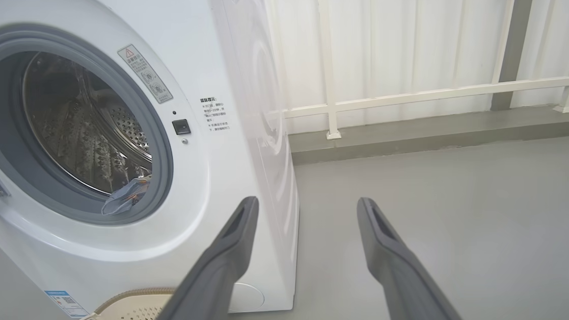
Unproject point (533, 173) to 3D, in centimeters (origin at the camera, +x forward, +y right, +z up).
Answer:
(84.4, 92.1, -4.5)

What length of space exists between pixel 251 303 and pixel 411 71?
3.901 feet

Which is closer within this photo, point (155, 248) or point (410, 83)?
point (155, 248)

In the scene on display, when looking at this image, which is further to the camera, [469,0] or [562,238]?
[469,0]

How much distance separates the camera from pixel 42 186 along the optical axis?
482mm

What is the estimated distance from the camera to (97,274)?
530 mm

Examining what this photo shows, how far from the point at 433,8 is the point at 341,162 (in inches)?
29.96

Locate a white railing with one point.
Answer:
(433,90)

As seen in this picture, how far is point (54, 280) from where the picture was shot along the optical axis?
1.817ft

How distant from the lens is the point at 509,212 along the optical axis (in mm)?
701

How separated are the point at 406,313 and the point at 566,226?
3.098 feet

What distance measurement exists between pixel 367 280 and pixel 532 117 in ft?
3.998

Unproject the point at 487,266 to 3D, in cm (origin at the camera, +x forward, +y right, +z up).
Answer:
(56.0, 50.6, -26.3)

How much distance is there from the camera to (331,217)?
33.24 inches

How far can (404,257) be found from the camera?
7.3 centimetres

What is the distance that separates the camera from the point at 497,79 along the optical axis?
3.612 ft

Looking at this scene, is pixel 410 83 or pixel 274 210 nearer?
pixel 274 210

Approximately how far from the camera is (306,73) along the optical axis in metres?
1.270
